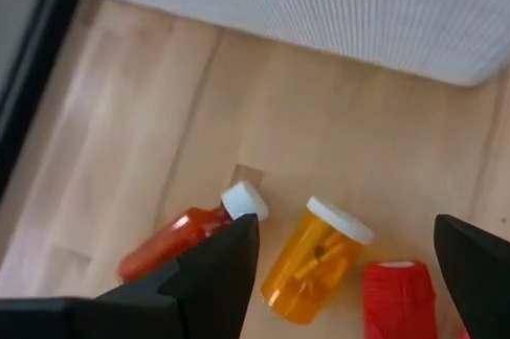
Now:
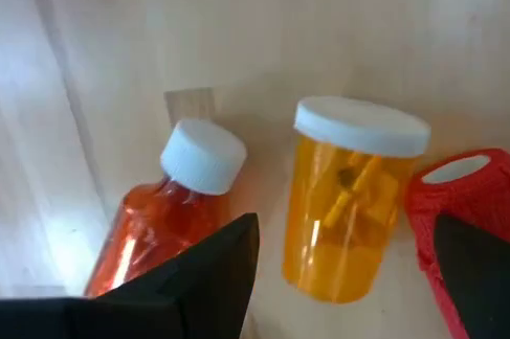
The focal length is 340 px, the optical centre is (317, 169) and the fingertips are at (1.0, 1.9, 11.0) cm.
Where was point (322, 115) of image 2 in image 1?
[324, 205]
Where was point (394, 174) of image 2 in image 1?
[347, 259]
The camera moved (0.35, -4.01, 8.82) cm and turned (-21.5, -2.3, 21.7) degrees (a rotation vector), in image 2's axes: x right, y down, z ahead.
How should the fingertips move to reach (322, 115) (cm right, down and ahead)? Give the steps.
Same point in image 1: (324, 205)
Lens distortion: small
Corrected for the turn = (324, 205) rotated by (21.5, 2.3, -21.7) degrees = (327, 70)
Parallax in y = 70 - 115 = -45 px
Pixels from centre = 70 - 169 = -99 px
Depth = (focal length × move down - pixels from centre × move ahead) / parallax = (340 × (-4.01) - (-99) × 8.82) / (-45) = (-1363.4 - (-873.18)) / (-45) = -490.22 / (-45) = 10.9 cm
Right of the camera = (x - centre x) × depth / focal length = (322 - 317) × 10.9 / 340 = 0.2 cm
Down from the camera = (y - centre y) × depth / focal length = (115 - 169) × 10.9 / 340 = -1.7 cm
Offset = (right, down, depth) - fingertips = (0.2, -1.7, 10.9) - (1.0, 1.9, 11.0) = (-0.8, -3.6, -0.1) cm
Between the fingers? no
